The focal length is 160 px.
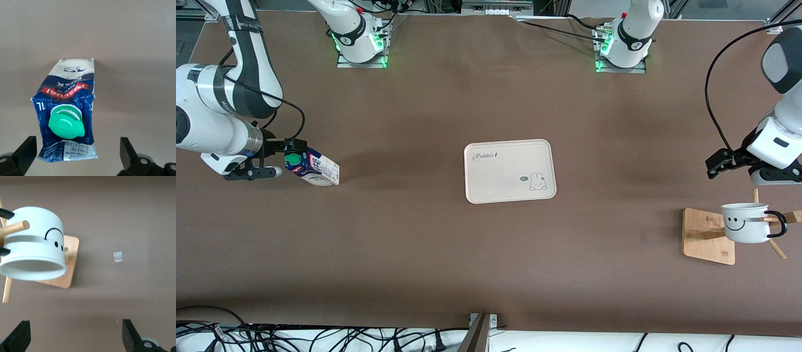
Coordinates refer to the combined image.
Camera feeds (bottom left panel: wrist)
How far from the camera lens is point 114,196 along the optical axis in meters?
0.488

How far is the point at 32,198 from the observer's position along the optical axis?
1.688 ft

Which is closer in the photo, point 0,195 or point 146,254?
point 146,254

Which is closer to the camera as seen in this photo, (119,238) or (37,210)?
(37,210)

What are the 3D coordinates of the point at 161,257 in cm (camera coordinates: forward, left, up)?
(46.6, -21.9, 2.0)

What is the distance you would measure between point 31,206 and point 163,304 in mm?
517

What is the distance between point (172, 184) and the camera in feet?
1.551

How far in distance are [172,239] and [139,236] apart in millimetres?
98

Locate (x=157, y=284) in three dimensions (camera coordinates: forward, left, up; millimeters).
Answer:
(463, -206, -60)

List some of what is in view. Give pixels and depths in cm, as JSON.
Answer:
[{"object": "cup", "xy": [34, 248], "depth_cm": 19.5}]

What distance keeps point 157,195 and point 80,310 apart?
42.5 cm

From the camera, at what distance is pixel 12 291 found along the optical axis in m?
0.504

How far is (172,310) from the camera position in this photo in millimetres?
454

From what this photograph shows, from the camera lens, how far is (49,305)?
19.29 inches

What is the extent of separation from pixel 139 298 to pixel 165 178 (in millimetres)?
375

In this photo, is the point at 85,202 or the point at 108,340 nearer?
the point at 108,340

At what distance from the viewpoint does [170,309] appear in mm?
455

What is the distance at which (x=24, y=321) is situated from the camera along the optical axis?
0.143m
